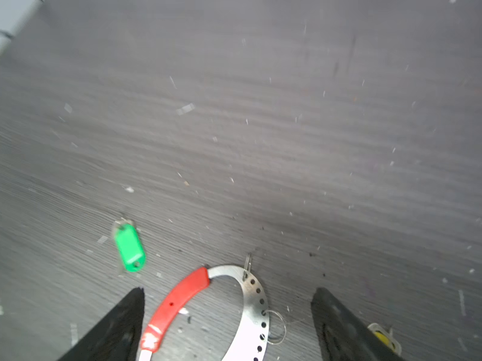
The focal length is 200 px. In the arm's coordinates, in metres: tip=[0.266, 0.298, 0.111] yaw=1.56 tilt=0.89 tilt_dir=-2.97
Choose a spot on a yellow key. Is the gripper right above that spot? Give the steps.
Yellow key: pixel (381, 335)
Spot straight below the gripper: (251, 286)
Error right in the image ≈ 0.054 m
Error up in the image ≈ -0.007 m
Image right, in the arm's axes = (cos(yaw), sin(yaw)) = (cos(1.56), sin(1.56)) = (0.011, 1.000)
Image up, in the arm's axes = (-sin(yaw), cos(yaw)) = (-1.000, 0.011)
Move = error right × image right + error up × image up = 0.054 × (0.011, 1.000) + (-0.007) × (-1.000, 0.011) = (0.008, 0.054) m
Goal = tip + move = (0.266, 0.298) + (0.008, 0.054) = (0.274, 0.352) m
Distance to move = √(0.008² + 0.054²) = 0.055 m
Lined up (within 0.02 m)? 0.055 ≥ 0.02, so no
